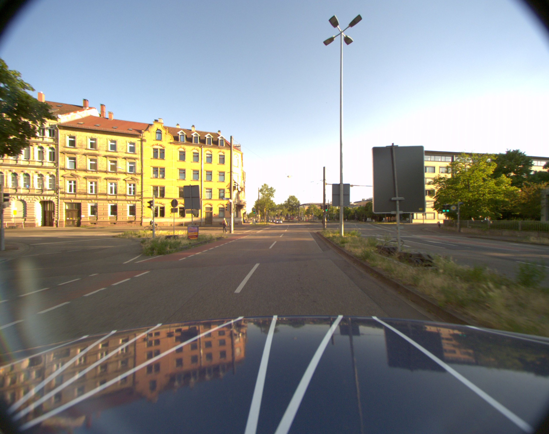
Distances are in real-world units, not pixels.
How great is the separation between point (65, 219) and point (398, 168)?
4410 centimetres

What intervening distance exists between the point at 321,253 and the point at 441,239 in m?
14.0

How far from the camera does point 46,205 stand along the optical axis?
1199 inches

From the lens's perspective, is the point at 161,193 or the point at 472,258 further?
the point at 161,193

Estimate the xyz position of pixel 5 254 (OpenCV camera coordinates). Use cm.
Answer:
(-1392, 183, 995)

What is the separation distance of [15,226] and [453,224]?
58830 millimetres

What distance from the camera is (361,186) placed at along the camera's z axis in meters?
25.9

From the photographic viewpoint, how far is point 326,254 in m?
8.92

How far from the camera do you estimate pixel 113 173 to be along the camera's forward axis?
32024 millimetres

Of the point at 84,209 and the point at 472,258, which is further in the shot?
the point at 84,209

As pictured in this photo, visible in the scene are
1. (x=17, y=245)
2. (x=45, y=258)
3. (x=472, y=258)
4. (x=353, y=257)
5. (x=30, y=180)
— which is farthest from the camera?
(x=30, y=180)

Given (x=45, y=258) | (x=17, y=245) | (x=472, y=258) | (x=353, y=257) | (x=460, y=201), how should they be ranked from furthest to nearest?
(x=460, y=201)
(x=17, y=245)
(x=45, y=258)
(x=472, y=258)
(x=353, y=257)

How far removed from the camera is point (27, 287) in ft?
17.2

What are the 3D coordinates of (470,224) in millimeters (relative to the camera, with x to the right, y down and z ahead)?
(21071, 633, 20894)

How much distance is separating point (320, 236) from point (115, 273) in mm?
13204

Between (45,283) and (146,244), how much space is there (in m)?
7.04

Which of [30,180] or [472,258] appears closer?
[472,258]

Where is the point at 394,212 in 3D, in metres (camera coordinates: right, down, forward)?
(3.49, -0.20, 5.66)

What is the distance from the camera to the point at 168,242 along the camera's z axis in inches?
466

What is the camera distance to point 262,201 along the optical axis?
177ft

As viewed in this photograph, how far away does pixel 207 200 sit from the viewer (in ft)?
120

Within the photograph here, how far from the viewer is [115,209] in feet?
121

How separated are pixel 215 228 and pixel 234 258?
72.6 feet
